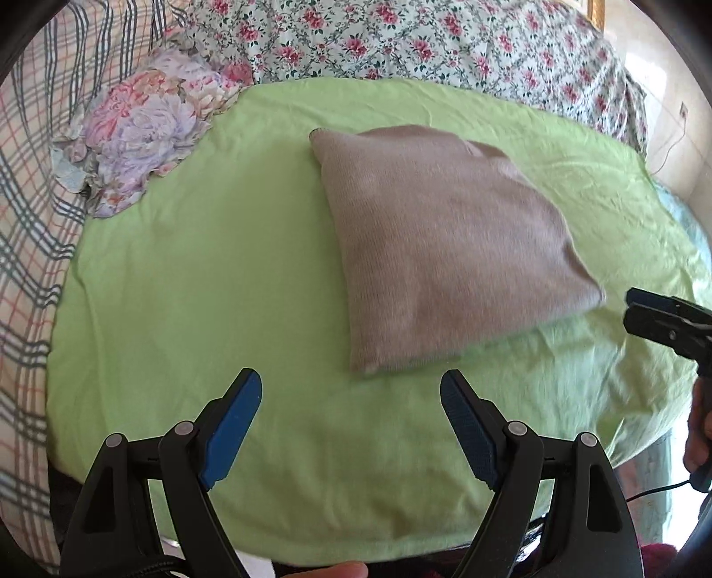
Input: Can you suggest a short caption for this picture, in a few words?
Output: Gripper facing cloth on a bed
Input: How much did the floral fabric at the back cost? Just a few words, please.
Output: Can't tell from the photo.
Input: Range to the spot at pixel <152, 287>? Use cm. A rough figure will do.
Output: 22 cm.
Input: Estimate depth: the green sheet at <200, 266>. Use cm. A rough figure will do.
Output: 24 cm.
Input: Work out how far the beige knitted garment at <445, 240> is from the camera's viewpoint. Use cm. A rough figure will do.
Output: 18 cm.
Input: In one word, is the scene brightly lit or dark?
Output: Bright
